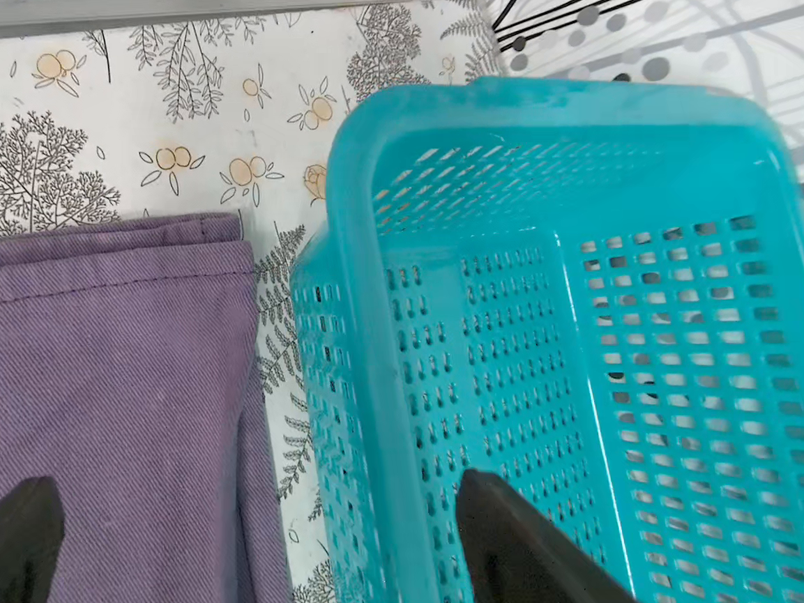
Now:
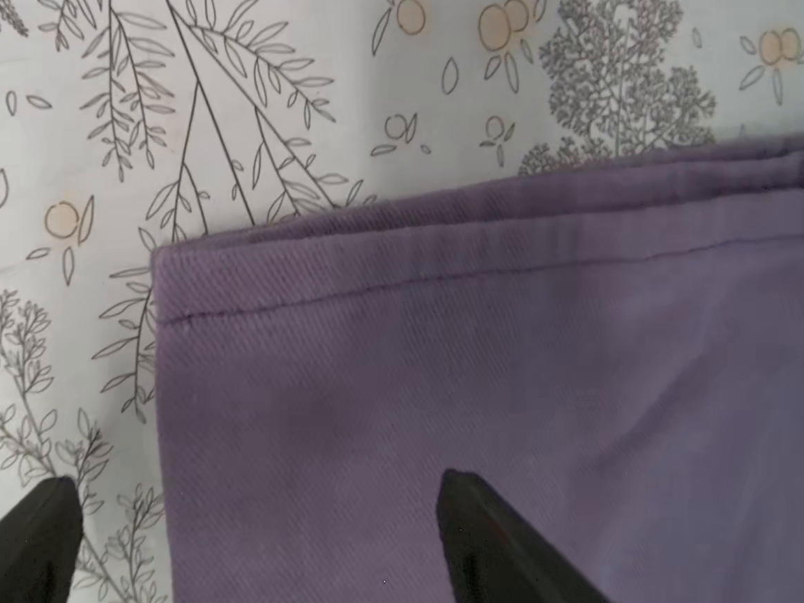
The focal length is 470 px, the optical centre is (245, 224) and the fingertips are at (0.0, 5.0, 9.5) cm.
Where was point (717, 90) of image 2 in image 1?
[120, 187]
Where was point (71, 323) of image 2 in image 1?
out of view
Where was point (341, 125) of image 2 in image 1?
out of view
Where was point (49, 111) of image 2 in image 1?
out of view
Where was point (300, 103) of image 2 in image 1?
out of view
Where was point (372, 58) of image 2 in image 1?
out of view
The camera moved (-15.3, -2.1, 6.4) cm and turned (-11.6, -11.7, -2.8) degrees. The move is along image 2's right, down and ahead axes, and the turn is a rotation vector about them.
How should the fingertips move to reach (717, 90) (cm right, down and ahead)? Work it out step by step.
Match in image 1: (120, 187)
Lens distortion: small
Corrected for the turn = (120, 187) rotated by (11.6, 11.7, 2.8) degrees = (221, 87)
Disparity in x = 221 - 717 = -496 px
Pixels from centre = 221 - 245 = -24 px
Depth = (focal length × move right - pixels from centre × move ahead) / disparity = (470 × (-15.3) - (-24) × 6.4) / (-496) = (-7191 - (-153.6)) / (-496) = -7037.4 / (-496) = 14.2 cm
Right of the camera ≈ 14.3 cm
Down from the camera ≈ -3.8 cm
From the fingertips = (right, down, depth) - fingertips = (14.3, -3.8, 14.2) - (0.0, 5.0, 9.5) = (14.3, -8.8, 4.7) cm
If I closed now, would that point be between the fingertips? no
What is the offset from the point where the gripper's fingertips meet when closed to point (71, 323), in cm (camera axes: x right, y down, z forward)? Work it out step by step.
Match in image 1: out of view, so can't triangulate
Estimated depth ≈ 10.9 cm
Right of the camera ≈ -4.0 cm
Down from the camera ≈ 2.1 cm
From the fingertips = (right, down, depth) - fingertips = (-4.0, 2.1, 10.9) - (0.0, 5.0, 9.5) = (-4.0, -2.9, 1.4) cm
If I closed now, would that point be between the fingertips? no
